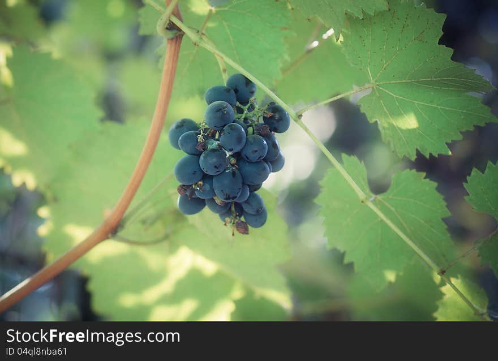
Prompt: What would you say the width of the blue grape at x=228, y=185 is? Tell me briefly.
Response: I'd estimate 1.6 cm.

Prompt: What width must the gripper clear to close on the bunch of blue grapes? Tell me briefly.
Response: 6.0 cm wide.

